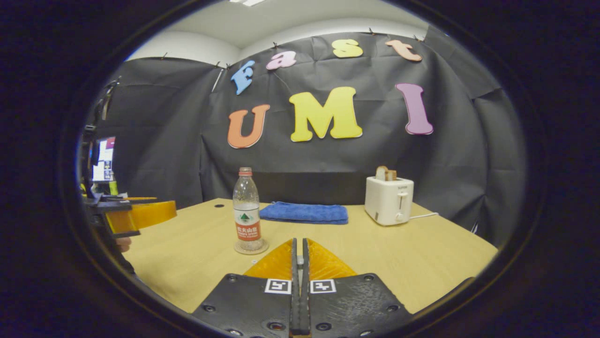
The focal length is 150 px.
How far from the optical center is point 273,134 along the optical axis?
81.5 cm

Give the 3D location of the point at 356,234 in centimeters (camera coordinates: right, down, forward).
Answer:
(17.0, 21.4, 40.4)

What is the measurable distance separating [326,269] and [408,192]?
45.2 centimetres

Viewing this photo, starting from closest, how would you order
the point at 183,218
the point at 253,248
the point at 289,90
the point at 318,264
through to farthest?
the point at 318,264, the point at 253,248, the point at 183,218, the point at 289,90

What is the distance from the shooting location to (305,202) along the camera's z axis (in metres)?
0.769

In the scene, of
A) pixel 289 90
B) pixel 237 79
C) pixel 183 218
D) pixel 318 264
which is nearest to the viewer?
pixel 318 264

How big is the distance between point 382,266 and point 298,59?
128.1cm

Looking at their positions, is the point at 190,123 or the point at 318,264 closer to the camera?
the point at 318,264

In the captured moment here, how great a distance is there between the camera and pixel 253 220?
30.4 centimetres

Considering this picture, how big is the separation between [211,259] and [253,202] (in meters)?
0.200

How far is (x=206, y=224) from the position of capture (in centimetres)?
45.4

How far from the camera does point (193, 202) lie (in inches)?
33.45

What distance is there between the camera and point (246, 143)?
2.825 ft

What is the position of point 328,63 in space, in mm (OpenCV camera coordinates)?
(174, -791, 707)

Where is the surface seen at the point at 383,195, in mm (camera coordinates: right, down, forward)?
(266, 85, 433)

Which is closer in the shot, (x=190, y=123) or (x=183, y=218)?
(x=183, y=218)

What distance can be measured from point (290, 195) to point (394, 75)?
38.74 inches

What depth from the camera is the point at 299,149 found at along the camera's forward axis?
766 millimetres

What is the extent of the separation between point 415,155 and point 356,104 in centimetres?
40.9

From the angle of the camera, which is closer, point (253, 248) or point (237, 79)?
point (253, 248)

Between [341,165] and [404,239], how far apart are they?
0.469 metres

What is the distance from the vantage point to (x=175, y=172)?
717mm

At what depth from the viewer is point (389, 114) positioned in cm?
58.2
